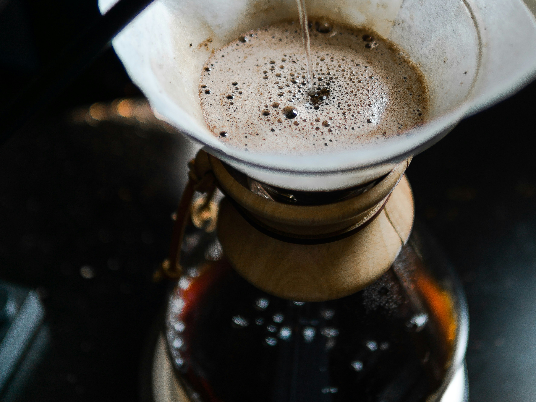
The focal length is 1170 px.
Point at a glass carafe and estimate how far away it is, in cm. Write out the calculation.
Position in the image: (318, 355)
Edge pixels: (171, 360), (465, 347)
Apparent span = √((465 − 171)² + (360 − 347)²) = 294 px
Actual span ≈ 12.4 cm
Depth = focal length × actual span ÷ apparent span = 1170 × 12.4 ÷ 294 = 49.3 cm
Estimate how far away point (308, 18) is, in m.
0.48
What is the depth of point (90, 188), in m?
0.66
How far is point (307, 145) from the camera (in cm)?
44.2
